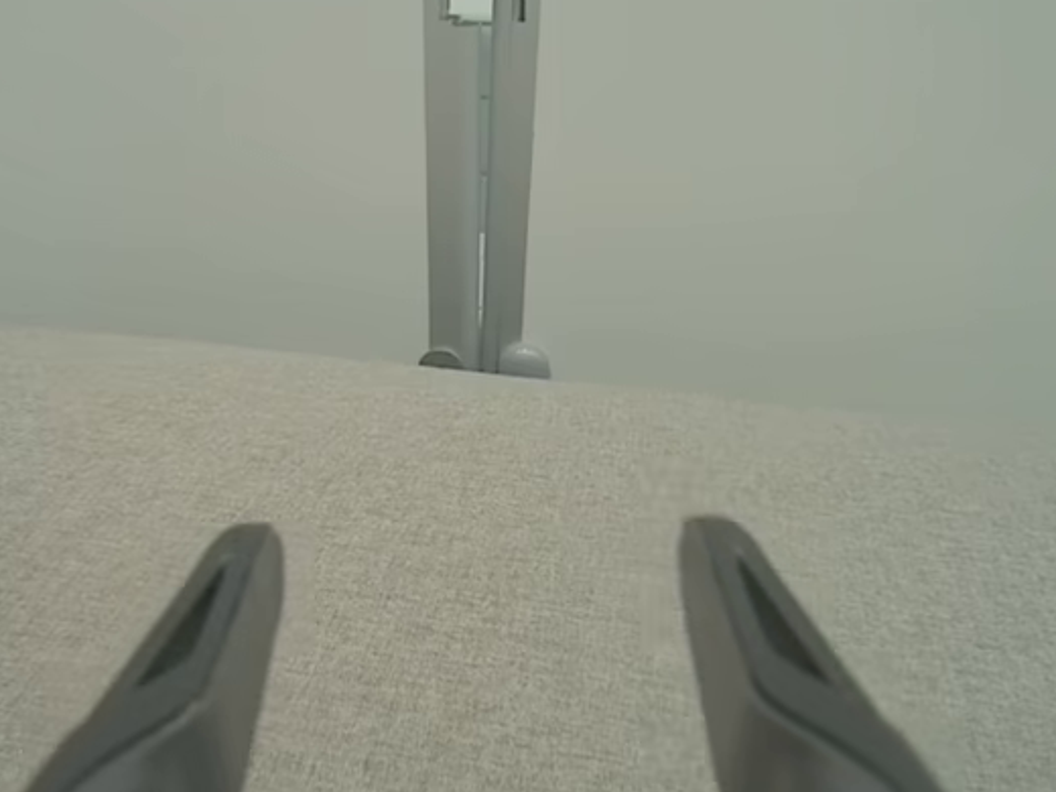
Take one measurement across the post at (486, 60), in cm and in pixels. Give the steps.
Actual size ≈ 7.4 cm
Edges: (425, 60), (537, 60)
Size in pixels = 537 - 425 = 112 px
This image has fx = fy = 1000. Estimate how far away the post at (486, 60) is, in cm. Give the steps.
Distance = focal length × actual size / size in pixels = 1000 × 7.4 / 112 = 66.1 cm
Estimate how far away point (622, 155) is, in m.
0.69
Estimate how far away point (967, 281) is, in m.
0.67
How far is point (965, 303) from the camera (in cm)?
68.0
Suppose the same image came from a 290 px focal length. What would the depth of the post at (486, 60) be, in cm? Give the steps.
Distance = focal length × actual size / size in pixels = 290 × 7.4 / 112 = 19.2 cm
